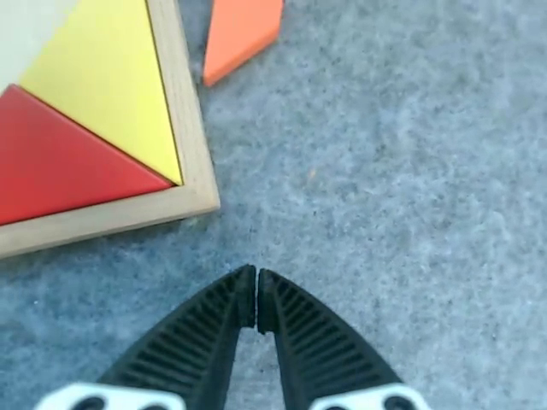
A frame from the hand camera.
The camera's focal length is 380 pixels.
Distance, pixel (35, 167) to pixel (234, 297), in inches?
It's about 3.3 in.

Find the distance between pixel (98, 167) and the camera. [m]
Looks like 0.130 m.

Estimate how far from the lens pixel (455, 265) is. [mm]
Roughly 137 mm from the viewpoint.

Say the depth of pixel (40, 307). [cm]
Maybe 13.4 cm.

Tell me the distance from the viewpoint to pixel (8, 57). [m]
Roughly 0.145 m.

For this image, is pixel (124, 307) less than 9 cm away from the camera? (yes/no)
no

